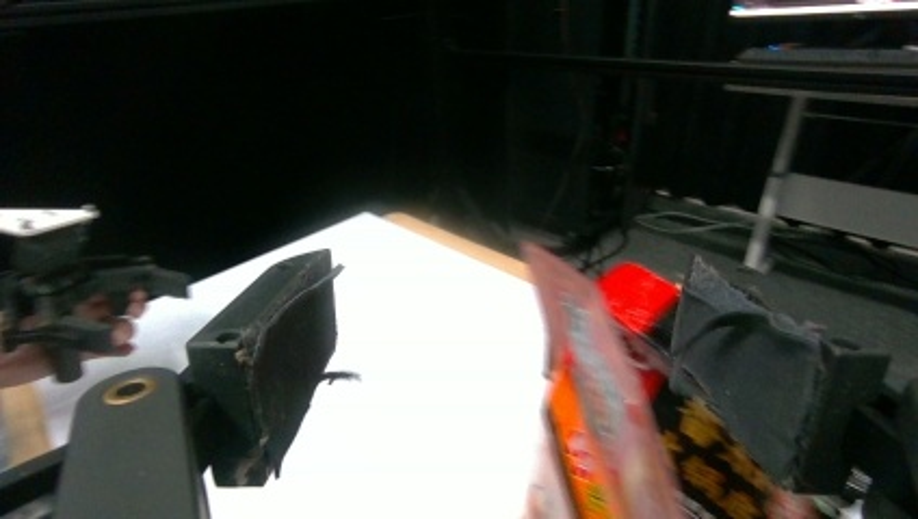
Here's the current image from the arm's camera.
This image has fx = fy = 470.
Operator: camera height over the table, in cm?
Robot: The camera is at 34.9 centimetres.
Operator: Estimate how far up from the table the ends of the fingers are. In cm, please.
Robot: The drop is 28.6 centimetres.
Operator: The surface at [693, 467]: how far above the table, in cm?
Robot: Its height is 14.2 centimetres.
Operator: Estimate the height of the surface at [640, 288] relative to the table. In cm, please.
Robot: It's 20.4 centimetres up.
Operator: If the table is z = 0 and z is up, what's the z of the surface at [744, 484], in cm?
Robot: Its height is 15.1 centimetres.
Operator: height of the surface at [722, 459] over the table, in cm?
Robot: Its height is 15.4 centimetres.
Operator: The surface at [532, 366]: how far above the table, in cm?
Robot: It's 0.0 centimetres up.
